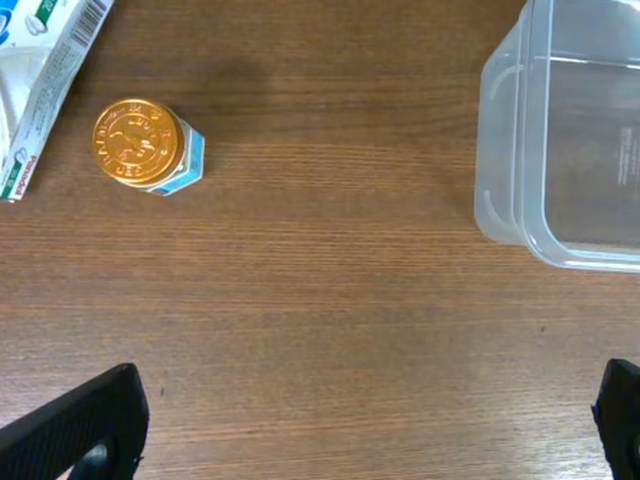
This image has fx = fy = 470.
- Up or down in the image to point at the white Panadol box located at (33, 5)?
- up
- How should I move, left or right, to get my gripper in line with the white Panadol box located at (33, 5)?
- left
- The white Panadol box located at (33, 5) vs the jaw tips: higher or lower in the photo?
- higher
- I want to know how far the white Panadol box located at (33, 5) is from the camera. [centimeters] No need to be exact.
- around 23 centimeters
